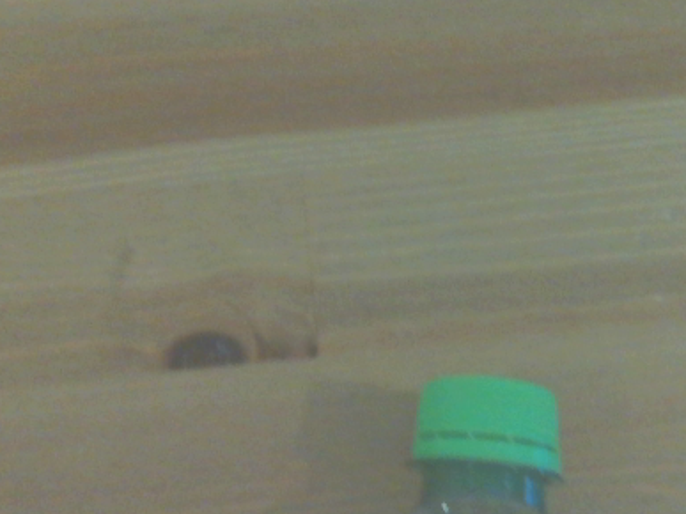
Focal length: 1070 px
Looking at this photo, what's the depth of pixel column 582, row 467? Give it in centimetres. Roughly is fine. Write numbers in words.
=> twenty-four centimetres
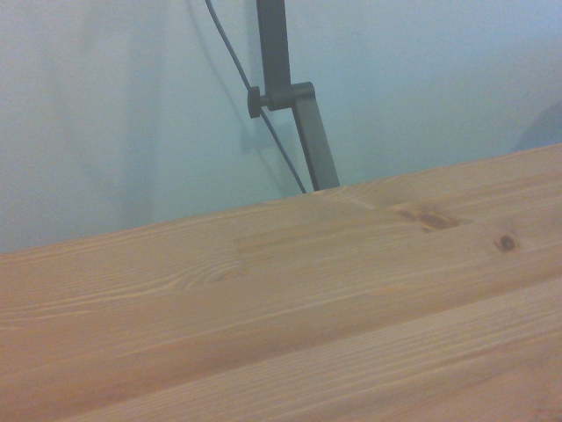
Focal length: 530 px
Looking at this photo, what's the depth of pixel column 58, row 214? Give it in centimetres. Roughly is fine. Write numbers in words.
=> seventy-four centimetres
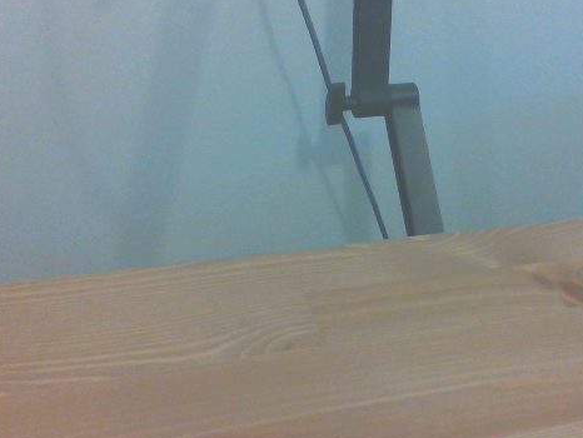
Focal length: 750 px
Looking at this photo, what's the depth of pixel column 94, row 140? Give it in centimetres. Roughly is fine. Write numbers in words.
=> seventy-two centimetres
